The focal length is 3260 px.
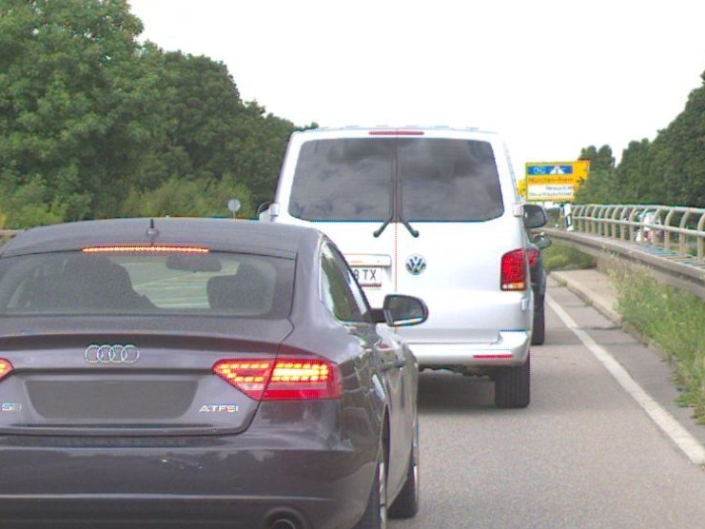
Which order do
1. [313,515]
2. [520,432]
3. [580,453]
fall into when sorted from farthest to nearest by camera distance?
1. [520,432]
2. [580,453]
3. [313,515]

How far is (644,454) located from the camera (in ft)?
61.5

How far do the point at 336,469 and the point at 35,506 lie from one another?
105cm

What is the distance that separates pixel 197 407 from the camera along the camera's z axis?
11396 millimetres

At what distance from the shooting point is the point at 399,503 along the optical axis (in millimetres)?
11918

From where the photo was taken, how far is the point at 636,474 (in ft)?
56.9

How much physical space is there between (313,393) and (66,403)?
86cm

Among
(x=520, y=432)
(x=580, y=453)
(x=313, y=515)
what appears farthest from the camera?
(x=520, y=432)

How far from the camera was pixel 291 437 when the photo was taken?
11.4 meters

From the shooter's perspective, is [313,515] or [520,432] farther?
[520,432]

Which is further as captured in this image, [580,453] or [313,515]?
[580,453]

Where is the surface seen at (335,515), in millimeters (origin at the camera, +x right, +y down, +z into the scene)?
(-59, 868, 11393)

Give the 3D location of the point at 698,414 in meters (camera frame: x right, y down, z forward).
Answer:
(2.32, 1.00, 21.77)

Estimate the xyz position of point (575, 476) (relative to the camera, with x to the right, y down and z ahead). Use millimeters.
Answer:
(1173, 1107, 17139)

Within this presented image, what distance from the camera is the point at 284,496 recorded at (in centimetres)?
1130

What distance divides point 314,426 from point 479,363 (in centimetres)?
1064

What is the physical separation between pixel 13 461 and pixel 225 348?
823 mm

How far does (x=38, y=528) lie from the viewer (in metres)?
11.3

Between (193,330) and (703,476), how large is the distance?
244 inches

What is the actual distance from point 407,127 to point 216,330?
10767 mm

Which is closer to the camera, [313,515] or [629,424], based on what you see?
[313,515]

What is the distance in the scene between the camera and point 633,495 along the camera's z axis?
16.2 meters

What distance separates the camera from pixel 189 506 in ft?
36.9
